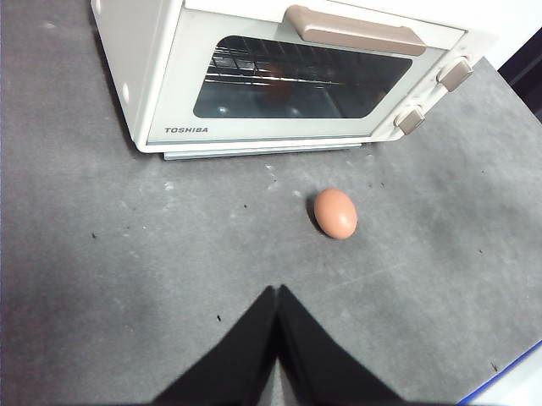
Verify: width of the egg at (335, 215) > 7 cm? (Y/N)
N.
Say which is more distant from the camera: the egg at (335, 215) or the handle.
The egg.
